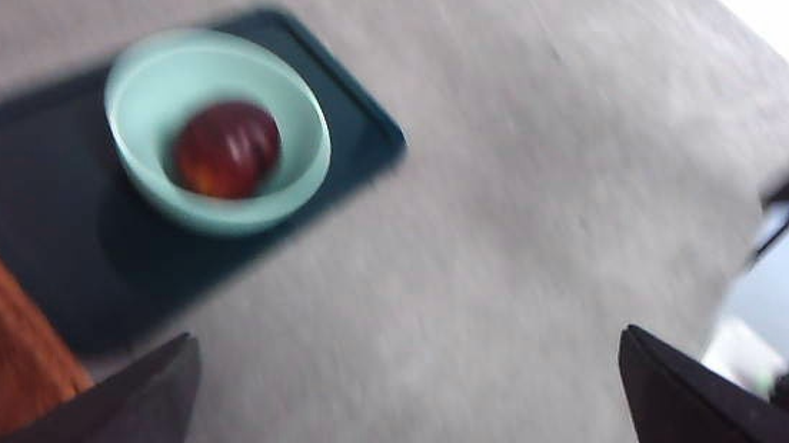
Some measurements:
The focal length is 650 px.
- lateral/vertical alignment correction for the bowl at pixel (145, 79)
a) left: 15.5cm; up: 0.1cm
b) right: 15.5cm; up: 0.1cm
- a)
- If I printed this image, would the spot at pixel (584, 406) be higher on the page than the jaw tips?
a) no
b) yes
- a)
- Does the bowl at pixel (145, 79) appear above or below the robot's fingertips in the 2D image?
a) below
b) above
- b)
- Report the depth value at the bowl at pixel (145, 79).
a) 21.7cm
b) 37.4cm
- b)
